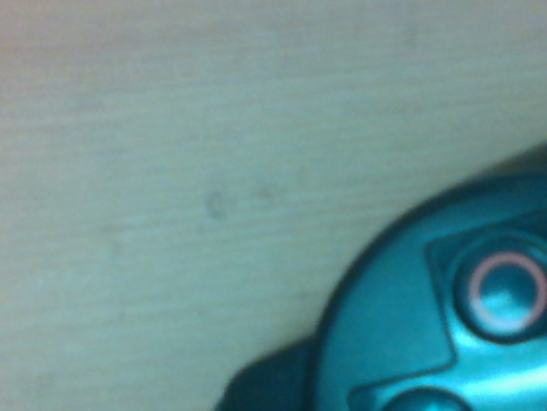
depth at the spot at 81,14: 15 centimetres
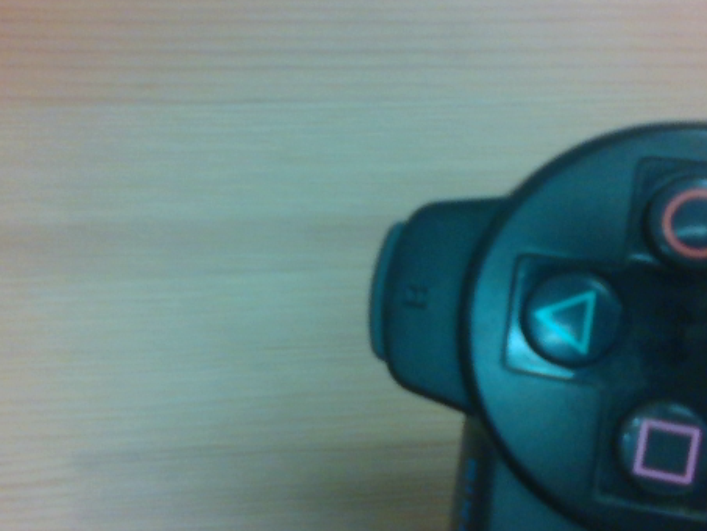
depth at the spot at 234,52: 23 centimetres
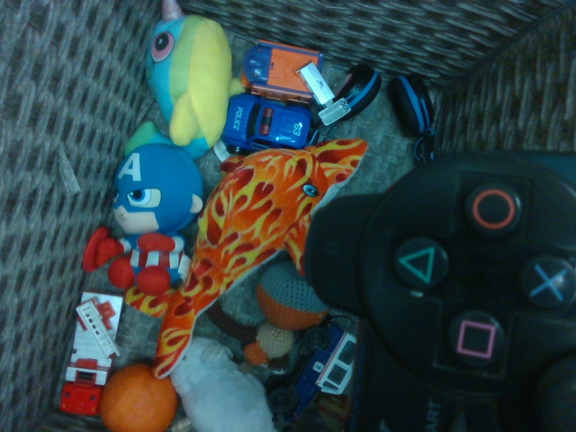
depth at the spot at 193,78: 34 centimetres
